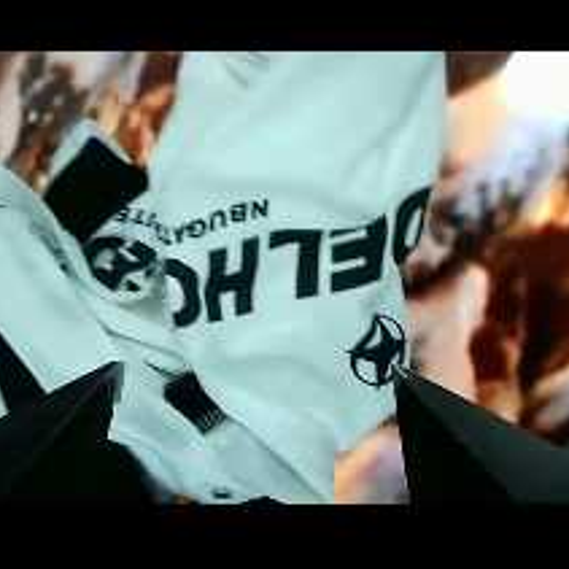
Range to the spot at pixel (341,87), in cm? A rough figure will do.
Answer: I'd say 32 cm.
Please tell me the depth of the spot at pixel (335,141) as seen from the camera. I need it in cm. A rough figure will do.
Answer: Roughly 32 cm from the viewpoint.
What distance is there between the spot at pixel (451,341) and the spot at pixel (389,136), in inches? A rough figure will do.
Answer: Around 4 in, point to point.
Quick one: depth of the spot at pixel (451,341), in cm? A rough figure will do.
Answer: I'd estimate 33 cm.
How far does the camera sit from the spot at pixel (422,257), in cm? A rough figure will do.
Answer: Close to 33 cm.
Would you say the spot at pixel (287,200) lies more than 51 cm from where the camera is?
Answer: nope
